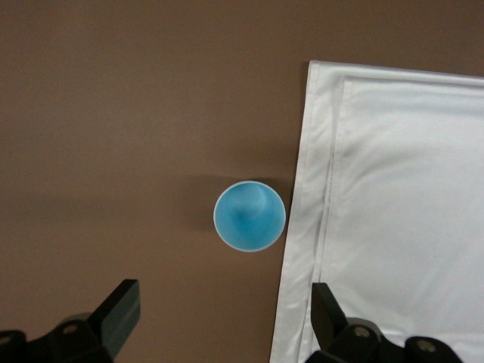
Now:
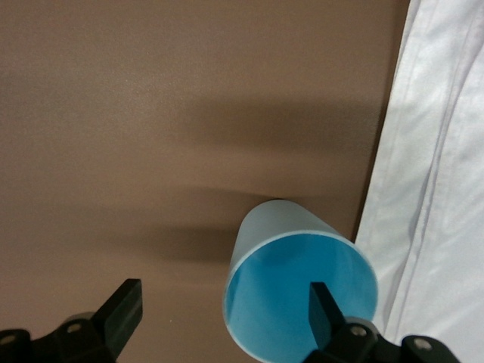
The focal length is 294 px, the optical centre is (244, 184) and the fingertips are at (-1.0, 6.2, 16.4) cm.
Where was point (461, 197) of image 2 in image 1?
[348, 177]
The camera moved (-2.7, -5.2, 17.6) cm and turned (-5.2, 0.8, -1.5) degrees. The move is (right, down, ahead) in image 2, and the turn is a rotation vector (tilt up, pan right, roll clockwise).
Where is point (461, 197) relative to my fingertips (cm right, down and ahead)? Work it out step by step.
Same point in image 1: (348, 177)
Lens distortion: small
Without the rotation = (348, 177) rotated by (5.2, -0.8, 1.5) degrees = (344, 153)
Shift in x = 344 - 461 = -117 px
Pixels from centre = 344 - 244 = 100 px
Depth = (focal length * move right - pixels from centre * move ahead) / shift = (294 * (-2.7) - 100 * 17.6) / (-117) = (-793.8 - 1760) / (-117) = -2553.8 / (-117) = 21.8 cm
Right of the camera ≈ 16.3 cm
Down from the camera ≈ 0.9 cm
Offset = (right, down, depth) - fingertips = (16.3, 0.9, 21.8) - (-1.0, 6.2, 16.4) = (17.3, -5.3, 5.4) cm
Would the fingertips close on that exact spot? no
